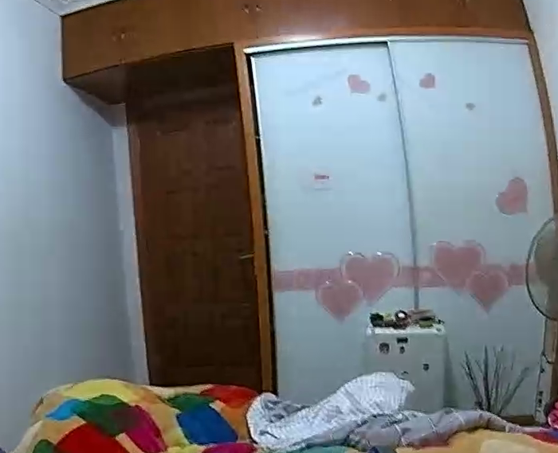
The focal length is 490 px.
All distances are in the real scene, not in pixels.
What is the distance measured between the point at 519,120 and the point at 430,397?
143.1 centimetres

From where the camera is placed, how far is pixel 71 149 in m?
2.65

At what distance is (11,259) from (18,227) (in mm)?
167

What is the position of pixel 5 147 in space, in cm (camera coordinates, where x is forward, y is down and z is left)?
(201.7, -41.5, 123.1)

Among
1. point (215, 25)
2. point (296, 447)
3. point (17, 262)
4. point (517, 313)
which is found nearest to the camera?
point (296, 447)

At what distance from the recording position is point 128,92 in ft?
9.97

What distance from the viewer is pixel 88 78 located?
2665mm

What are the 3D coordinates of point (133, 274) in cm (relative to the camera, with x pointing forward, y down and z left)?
(318.9, 31.0, 96.9)

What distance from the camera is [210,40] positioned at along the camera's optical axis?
2478 mm

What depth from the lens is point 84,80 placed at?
2.68 meters

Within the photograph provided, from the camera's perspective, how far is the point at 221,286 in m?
3.10

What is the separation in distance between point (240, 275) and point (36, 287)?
1304 millimetres

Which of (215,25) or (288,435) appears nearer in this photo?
(288,435)

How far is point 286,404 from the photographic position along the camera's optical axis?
1294 millimetres

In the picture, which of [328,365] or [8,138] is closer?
[8,138]

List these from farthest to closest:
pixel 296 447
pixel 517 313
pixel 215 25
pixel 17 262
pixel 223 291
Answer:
pixel 223 291
pixel 215 25
pixel 517 313
pixel 17 262
pixel 296 447

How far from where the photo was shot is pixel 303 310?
2427 mm

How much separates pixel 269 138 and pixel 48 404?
5.561 feet

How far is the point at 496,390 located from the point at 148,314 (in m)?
2.22

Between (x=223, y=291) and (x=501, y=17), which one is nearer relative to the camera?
(x=501, y=17)

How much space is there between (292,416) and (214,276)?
1913 mm

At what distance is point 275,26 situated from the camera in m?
2.43

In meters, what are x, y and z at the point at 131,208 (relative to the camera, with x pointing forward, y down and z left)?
(3.209, -0.137, 0.974)
